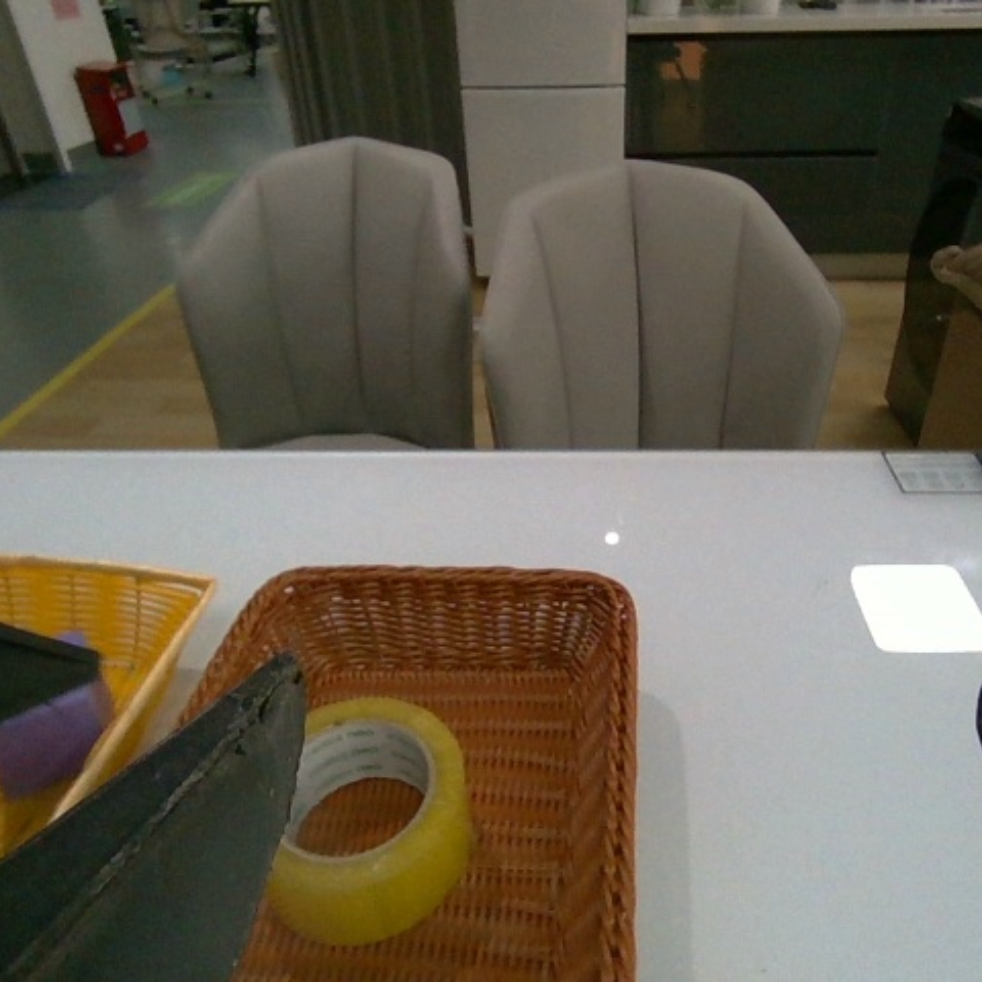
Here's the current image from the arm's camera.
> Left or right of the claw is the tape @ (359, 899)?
Left.
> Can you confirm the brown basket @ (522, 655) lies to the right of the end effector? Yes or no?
No.
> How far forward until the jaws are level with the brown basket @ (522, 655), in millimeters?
335 mm.
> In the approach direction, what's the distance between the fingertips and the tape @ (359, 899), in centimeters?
15.1 cm.
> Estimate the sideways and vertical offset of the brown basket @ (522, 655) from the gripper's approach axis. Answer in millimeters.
Left 44 mm, down 285 mm.
